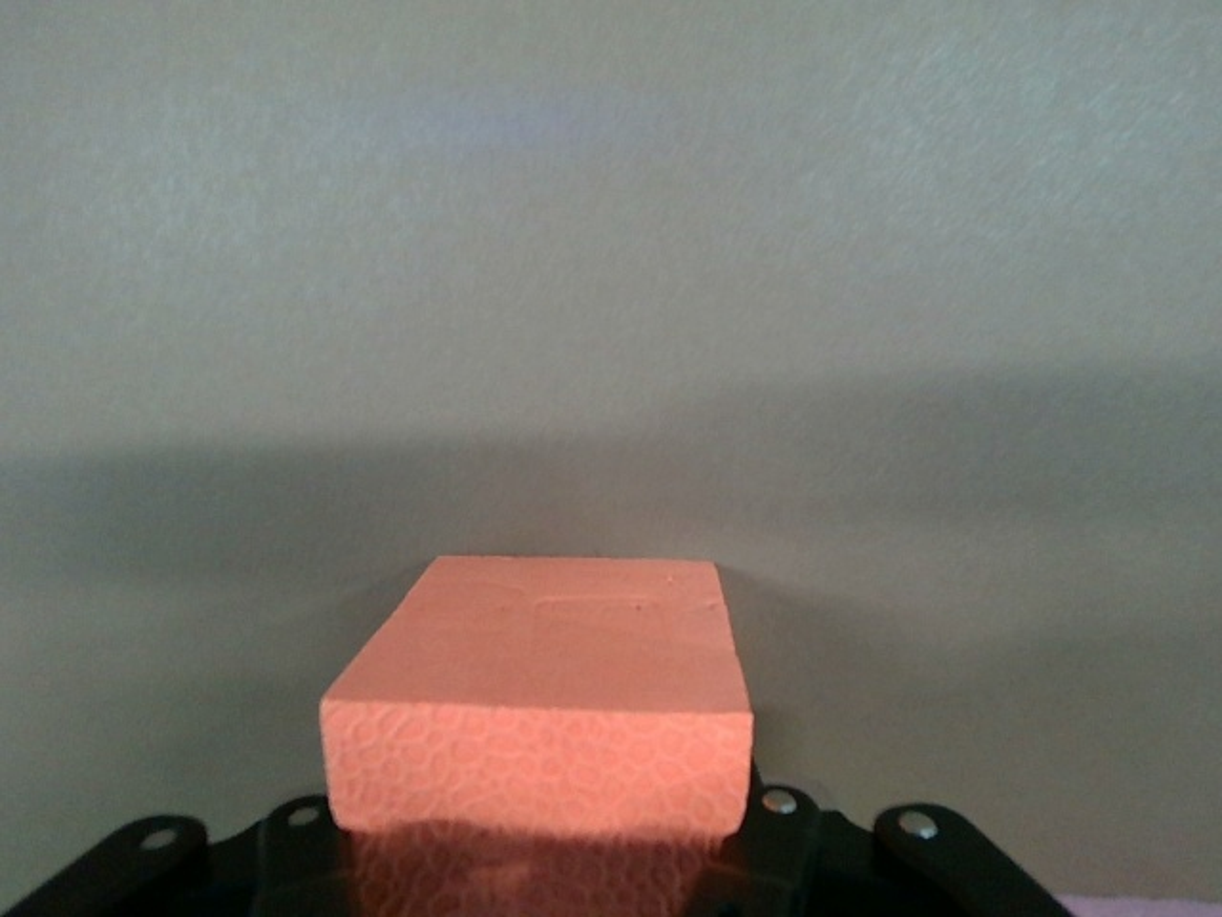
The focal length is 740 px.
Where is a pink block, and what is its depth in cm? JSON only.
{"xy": [541, 696], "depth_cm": 10.1}
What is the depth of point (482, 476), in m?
0.159
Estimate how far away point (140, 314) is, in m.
0.157
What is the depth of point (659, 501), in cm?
15.7
